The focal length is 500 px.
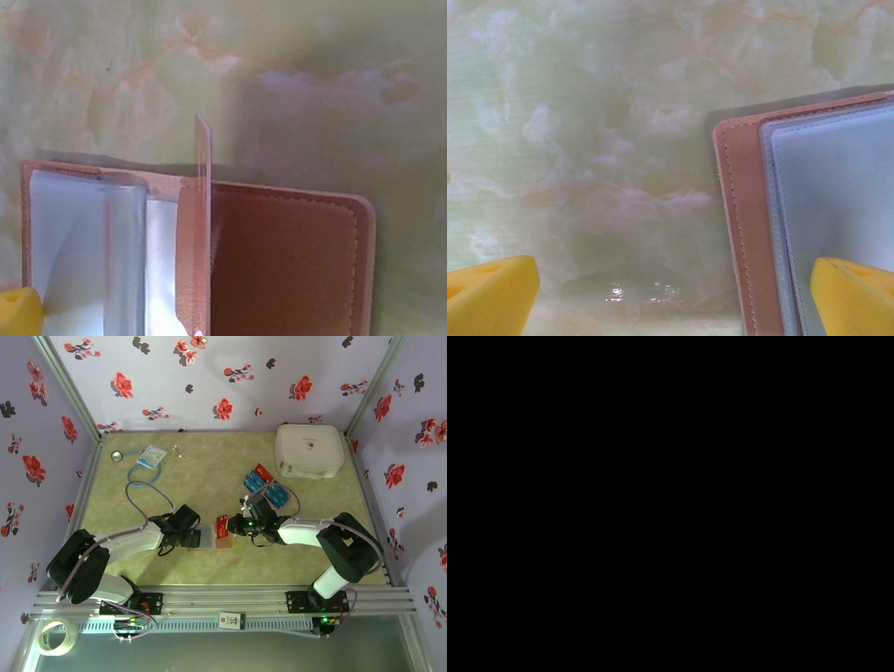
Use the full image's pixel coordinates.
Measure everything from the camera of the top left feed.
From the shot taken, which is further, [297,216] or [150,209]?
[150,209]

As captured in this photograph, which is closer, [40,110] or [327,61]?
[327,61]

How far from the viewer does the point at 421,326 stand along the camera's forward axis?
0.107 m

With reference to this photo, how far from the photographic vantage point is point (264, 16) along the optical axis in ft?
0.441

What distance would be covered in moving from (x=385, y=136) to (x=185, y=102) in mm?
65

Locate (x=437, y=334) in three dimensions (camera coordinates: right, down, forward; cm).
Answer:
(4.4, 3.4, 10.5)

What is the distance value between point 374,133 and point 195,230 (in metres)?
0.056

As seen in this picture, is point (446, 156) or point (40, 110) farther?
point (40, 110)

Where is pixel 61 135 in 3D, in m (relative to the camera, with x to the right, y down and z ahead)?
(-0.067, -0.014, 0.205)

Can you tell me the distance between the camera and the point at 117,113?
7.03 inches

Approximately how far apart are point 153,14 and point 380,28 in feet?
0.262

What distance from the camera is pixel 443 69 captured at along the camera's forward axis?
0.104m

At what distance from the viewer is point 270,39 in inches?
5.24

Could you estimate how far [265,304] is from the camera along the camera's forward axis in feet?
0.429

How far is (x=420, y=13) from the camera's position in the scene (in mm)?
107

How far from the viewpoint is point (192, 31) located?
0.152m
